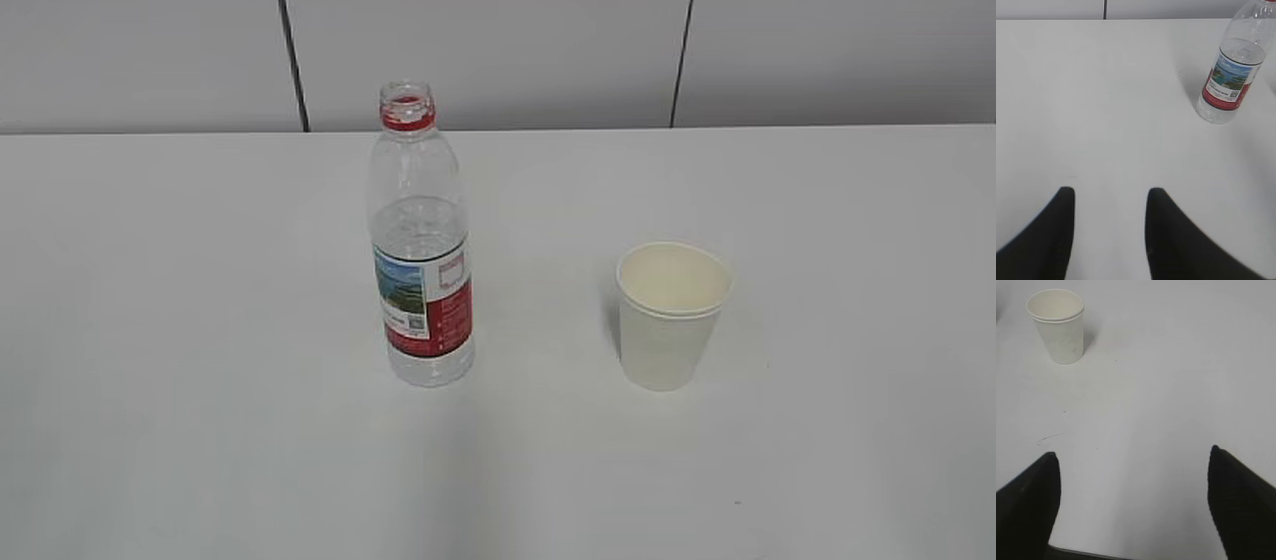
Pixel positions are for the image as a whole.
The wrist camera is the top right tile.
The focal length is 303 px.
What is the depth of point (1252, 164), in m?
0.437
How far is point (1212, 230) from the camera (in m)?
0.364
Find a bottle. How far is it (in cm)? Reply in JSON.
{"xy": [1235, 61], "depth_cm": 41.0}
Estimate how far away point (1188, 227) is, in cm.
8.8
